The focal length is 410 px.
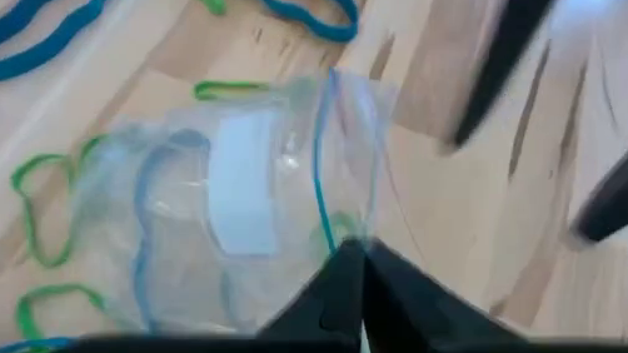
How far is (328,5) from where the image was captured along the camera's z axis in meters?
0.333

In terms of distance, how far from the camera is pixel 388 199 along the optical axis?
10.37 inches

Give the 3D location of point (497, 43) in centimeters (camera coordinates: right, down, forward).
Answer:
(4.7, -3.4, 10.4)

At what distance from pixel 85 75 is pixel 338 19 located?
0.638 feet

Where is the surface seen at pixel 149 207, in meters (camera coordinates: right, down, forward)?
(-0.102, 0.019, 0.249)

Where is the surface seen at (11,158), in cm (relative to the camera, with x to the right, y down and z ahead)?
(-19.4, -1.2, 25.7)

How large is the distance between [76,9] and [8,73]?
0.068 m

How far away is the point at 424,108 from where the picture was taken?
29.7 cm

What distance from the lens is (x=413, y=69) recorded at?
0.313 metres

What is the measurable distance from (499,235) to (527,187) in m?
0.044

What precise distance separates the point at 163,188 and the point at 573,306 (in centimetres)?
26.2

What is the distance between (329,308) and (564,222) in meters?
0.256

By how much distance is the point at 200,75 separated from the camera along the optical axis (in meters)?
0.295

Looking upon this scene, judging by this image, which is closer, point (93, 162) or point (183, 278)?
point (183, 278)

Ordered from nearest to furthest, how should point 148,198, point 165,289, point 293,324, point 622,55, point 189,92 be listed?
point 293,324
point 165,289
point 148,198
point 189,92
point 622,55

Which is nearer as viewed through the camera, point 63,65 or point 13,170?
point 13,170

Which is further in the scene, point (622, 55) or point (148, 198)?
point (622, 55)

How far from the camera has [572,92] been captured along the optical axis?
0.314 m

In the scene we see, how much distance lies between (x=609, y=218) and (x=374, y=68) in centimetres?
23.2

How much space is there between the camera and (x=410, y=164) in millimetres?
276

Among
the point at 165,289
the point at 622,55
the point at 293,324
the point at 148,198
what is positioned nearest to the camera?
the point at 293,324

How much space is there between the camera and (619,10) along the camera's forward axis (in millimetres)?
358

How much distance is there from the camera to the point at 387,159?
276 mm
